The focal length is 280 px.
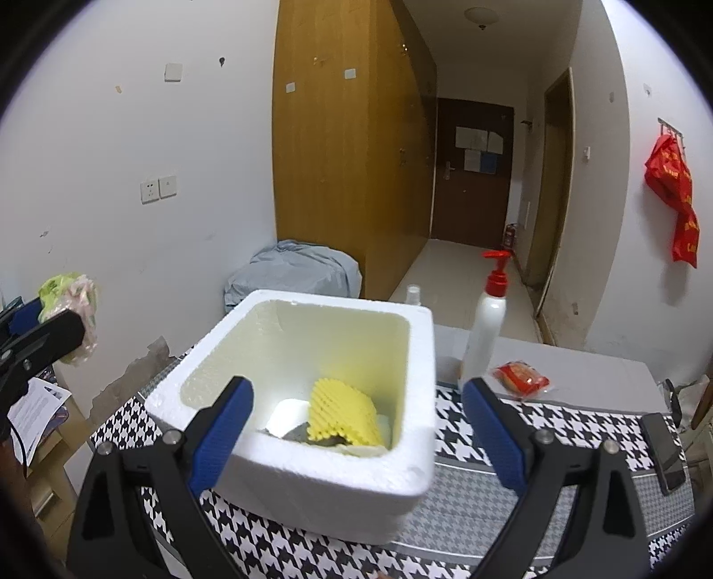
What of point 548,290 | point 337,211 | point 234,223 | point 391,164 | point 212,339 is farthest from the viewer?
point 548,290

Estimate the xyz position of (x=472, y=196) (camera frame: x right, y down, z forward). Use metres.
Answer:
(1.558, -1.446, 3.255)

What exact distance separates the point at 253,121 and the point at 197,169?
1.490 ft

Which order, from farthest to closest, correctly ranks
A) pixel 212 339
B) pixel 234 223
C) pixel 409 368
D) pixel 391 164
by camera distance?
pixel 391 164 → pixel 234 223 → pixel 212 339 → pixel 409 368

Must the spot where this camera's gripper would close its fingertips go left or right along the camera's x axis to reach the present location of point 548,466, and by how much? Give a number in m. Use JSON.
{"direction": "right", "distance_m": 0.051}

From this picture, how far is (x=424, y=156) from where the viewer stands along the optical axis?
8.428 ft

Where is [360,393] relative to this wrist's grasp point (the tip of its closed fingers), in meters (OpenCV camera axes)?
(0.002, 0.060, 0.152)

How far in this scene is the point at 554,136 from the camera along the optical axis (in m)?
1.663

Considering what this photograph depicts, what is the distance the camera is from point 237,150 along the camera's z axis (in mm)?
1129

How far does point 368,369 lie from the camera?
0.873ft

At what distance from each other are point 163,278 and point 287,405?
0.998 metres

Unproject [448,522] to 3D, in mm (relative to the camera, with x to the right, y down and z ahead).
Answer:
(90, 217, 194)

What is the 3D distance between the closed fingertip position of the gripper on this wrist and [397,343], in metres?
0.116

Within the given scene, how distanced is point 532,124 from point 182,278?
3.573 meters

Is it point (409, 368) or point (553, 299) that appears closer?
point (409, 368)

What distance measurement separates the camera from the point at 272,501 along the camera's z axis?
0.469 feet

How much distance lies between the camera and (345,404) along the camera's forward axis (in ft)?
0.817

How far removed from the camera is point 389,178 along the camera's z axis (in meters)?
1.589

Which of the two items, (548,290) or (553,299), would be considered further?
(548,290)

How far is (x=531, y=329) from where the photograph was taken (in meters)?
1.782

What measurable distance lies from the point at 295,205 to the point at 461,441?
1491 millimetres

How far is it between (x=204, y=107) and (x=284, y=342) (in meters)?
1.247

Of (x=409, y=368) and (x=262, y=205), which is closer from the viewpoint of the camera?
(x=409, y=368)

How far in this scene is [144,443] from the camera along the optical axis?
0.798 feet

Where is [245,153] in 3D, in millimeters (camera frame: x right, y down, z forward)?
(-585, -784, 1187)

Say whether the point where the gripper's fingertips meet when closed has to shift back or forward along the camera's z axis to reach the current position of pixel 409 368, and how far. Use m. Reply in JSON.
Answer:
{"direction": "forward", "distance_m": 0.045}

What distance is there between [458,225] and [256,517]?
387.1cm
